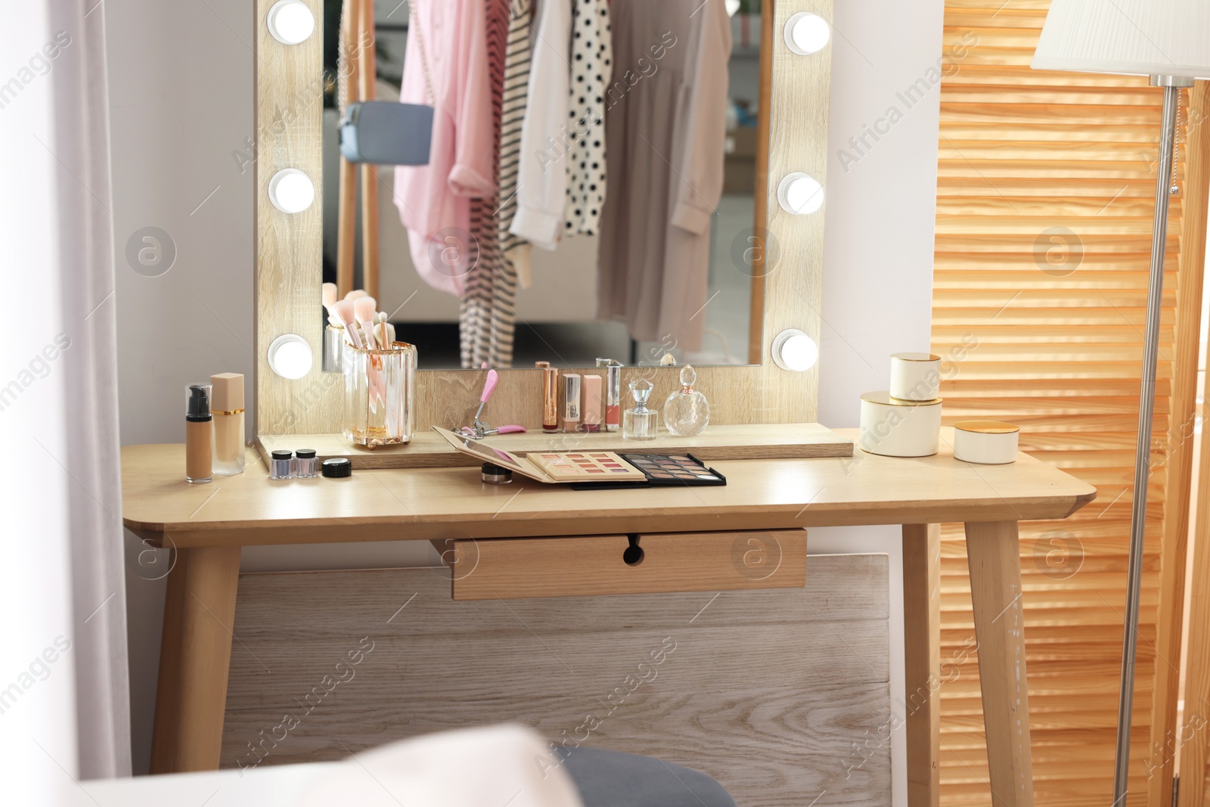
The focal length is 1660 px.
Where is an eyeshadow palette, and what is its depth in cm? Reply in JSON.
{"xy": [586, 466], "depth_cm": 181.6}
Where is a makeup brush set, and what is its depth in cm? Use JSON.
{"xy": [370, 370], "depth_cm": 185.5}
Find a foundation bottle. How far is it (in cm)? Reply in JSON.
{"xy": [228, 423], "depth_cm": 179.1}
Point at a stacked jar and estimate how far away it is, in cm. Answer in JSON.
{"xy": [904, 409], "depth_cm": 193.4}
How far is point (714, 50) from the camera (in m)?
2.001
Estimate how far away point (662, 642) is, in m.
2.100
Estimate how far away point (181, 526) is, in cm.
161.8
